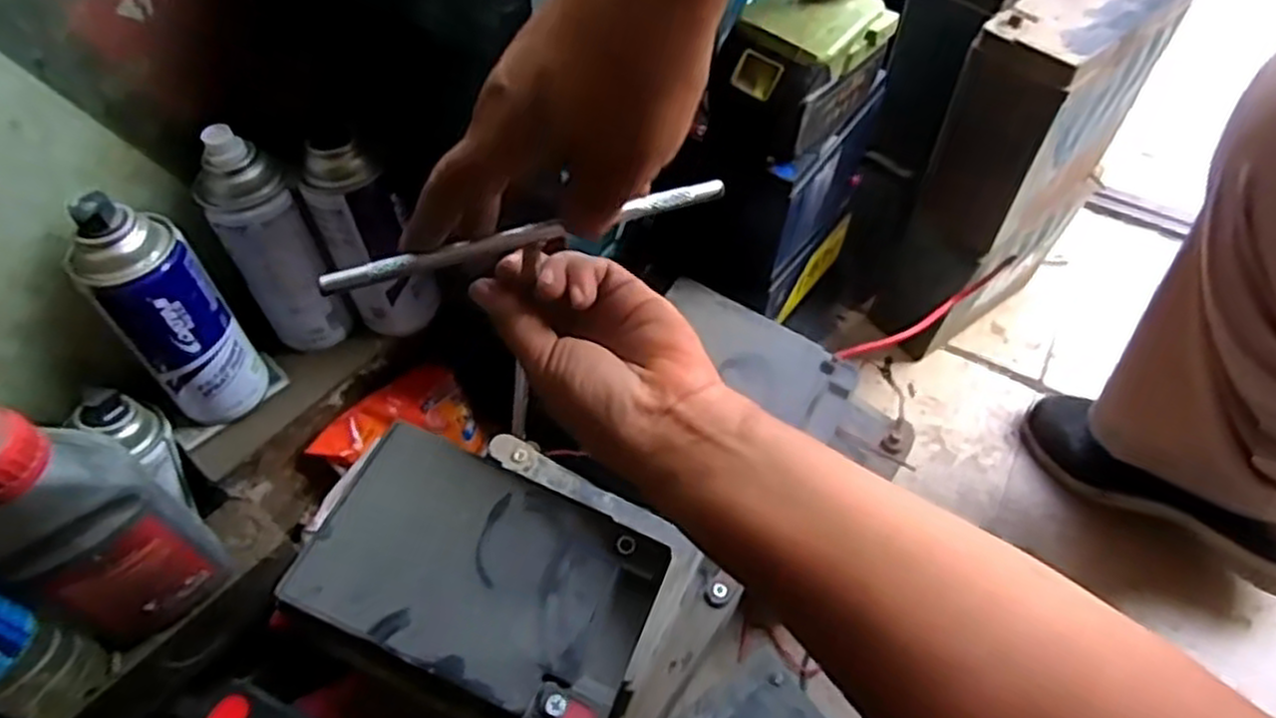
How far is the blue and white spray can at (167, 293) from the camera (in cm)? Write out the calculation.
Opposite edges: (77, 197), (253, 409)
True size ~ 16.7 cm
Apparent size = sqrt((253 - 77)**2 + (409 - 197)**2) = 276 px
Focal length ~ 780 px
Depth = focal length * true size / apparent size = 780 * 16.7 / 276 = 47.2 cm
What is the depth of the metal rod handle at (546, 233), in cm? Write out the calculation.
Opposite edges: (319, 287), (725, 189)
True size ~ 18.1 cm
Apparent size = sqrt((725 - 319)**2 + (287 - 189)**2) = 418 px
Depth = focal length * true size / apparent size = 780 * 18.1 / 418 = 33.8 cm
